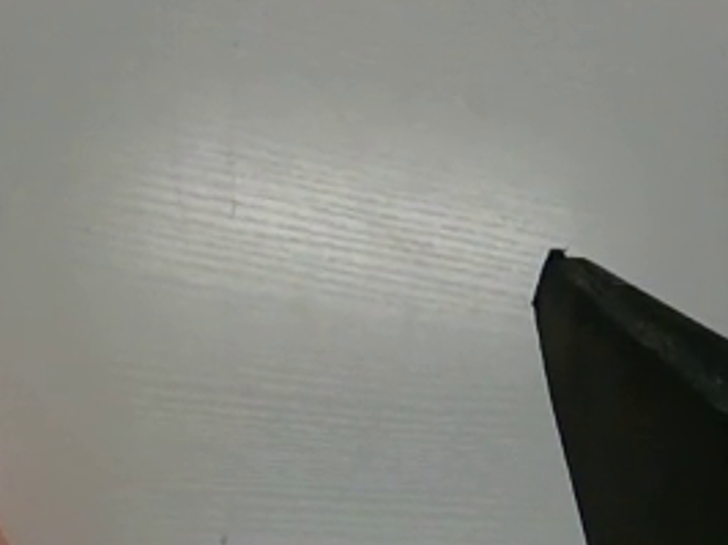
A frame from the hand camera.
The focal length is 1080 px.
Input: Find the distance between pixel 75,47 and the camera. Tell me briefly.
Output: Roughly 39.2 centimeters.
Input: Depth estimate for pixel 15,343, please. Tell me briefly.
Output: I'd say 39.2 centimeters.
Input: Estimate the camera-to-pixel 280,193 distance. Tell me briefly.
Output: 42.7 centimeters from the camera.
